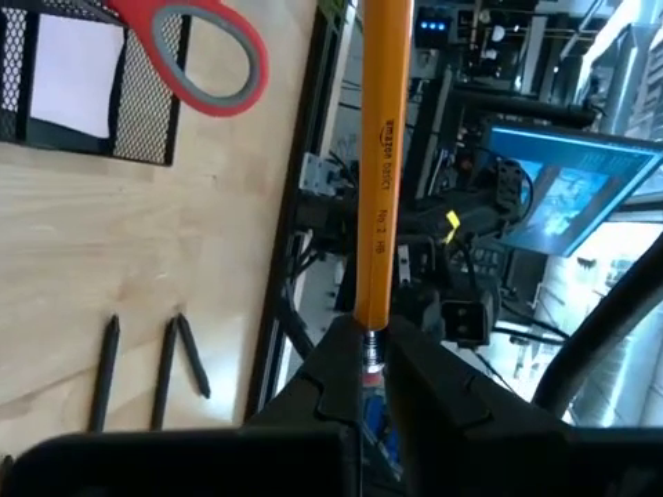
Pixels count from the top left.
- front-most of the point at (20, 256), the point at (127, 384): the point at (20, 256)
- measured distance the point at (32, 367) to the point at (392, 347): 274 millimeters
- the point at (452, 124) depth (from camera): 1243 millimeters
- camera range gap the point at (32, 367) over the point at (392, 347): 182 millimeters
- Euclidean distance the point at (20, 256) to the point at (224, 298): 271 millimeters
- the point at (510, 97) z distance from camera: 1223 millimeters
